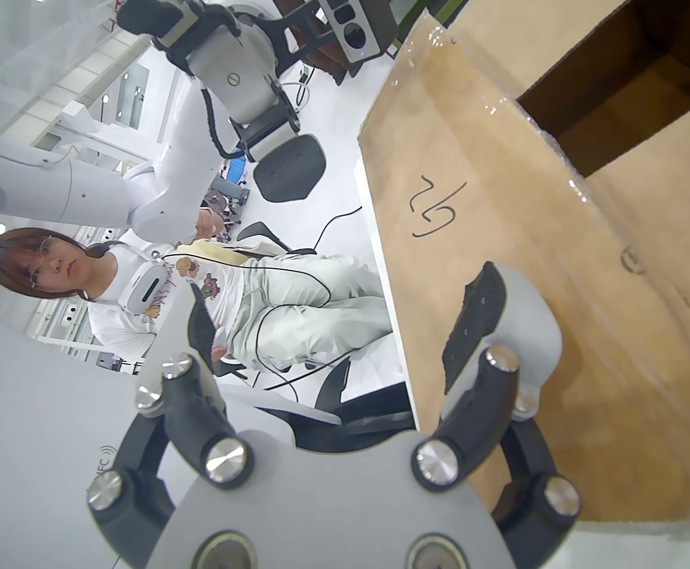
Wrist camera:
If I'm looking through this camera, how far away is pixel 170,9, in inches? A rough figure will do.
5 in.

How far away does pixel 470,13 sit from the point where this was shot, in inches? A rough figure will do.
7 in.

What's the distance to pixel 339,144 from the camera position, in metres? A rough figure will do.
2.16 m.

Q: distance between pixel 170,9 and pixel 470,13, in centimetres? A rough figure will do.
18 cm.

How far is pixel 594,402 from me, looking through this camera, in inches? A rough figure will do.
3 in.

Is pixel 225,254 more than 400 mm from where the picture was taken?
Yes.

